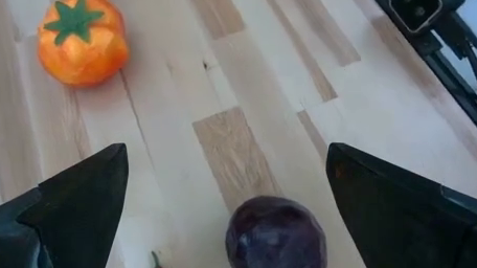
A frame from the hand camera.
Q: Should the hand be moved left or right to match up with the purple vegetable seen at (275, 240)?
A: right
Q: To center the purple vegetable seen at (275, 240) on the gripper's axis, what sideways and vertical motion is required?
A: 3.7 cm to the right and 9.3 cm down
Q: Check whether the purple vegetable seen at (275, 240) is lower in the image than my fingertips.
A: yes
